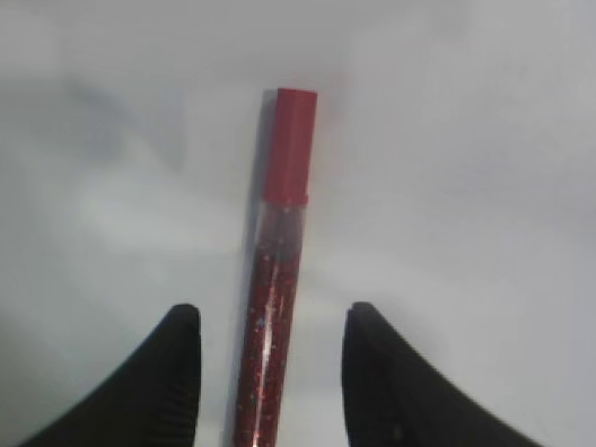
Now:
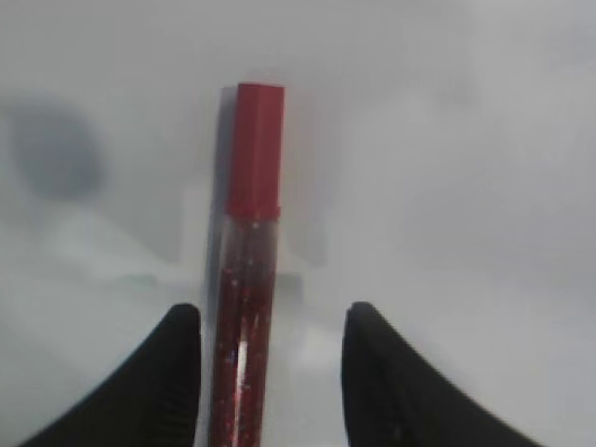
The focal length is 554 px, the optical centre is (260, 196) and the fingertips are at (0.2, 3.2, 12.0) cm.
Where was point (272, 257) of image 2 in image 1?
[299, 237]
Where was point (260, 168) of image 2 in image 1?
[293, 161]
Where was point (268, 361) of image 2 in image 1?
[292, 326]
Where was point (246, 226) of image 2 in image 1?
[279, 210]
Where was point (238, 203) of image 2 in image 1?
[273, 191]
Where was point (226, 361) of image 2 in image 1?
[257, 323]
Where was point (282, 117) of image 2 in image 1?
[314, 120]
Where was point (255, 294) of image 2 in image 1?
[283, 268]
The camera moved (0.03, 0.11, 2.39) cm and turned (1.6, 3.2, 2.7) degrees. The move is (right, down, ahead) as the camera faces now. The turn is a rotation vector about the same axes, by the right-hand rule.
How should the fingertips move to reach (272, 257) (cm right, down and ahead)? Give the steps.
Match in image 1: (299, 237)
Lens distortion: small
Corrected for the turn = (299, 237) rotated by (-1.6, -3.2, -2.7) degrees = (270, 251)
Disparity in y = 251 − 257 = -6 px, too small to triangulate
Estimated depth ≈ 14.2 cm
Right of the camera = (x − centre x) × depth / focal length = (272 − 260) × 14.2 / 554 = 0.3 cm
Down from the camera = (y − centre y) × depth / focal length = (257 − 196) × 14.2 / 554 = 1.6 cm
From the fingertips = (right, down, depth) − fingertips = (0.3, 1.6, 14.2) − (0.2, 3.2, 12.0) = (0.1, -1.6, 2.2) cm
Between the fingers? no
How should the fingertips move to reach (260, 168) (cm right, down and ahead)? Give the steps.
Match in image 1: (293, 161)
Lens distortion: small
Corrected for the turn = (293, 161) rotated by (-1.6, -3.2, -2.7) degrees = (261, 176)
Disparity in y = 176 − 168 = 8 px, too small to triangulate
Estimated depth ≈ 13.6 cm
Right of the camera = (x − centre x) × depth / focal length = (260 − 260) × 13.6 / 554 = 0.0 cm
Down from the camera = (y − centre y) × depth / focal length = (168 − 196) × 13.6 / 554 = -0.7 cm
From the fingertips = (right, down, depth) − fingertips = (0.0, -0.7, 13.6) − (0.2, 3.2, 12.0) = (-0.2, -3.9, 1.6) cm
Between the fingers? no
